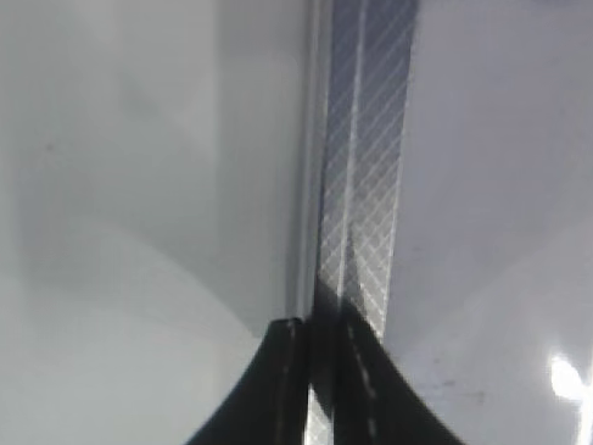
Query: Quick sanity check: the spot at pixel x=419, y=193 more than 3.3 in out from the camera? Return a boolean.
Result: true
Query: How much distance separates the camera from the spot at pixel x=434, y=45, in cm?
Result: 13.4
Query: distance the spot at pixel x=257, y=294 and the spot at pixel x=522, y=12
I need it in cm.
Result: 9.1
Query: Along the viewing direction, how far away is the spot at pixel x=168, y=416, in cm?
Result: 15.5
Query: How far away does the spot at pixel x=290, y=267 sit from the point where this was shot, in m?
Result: 0.151
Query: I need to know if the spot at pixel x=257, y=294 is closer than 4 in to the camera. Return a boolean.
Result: false
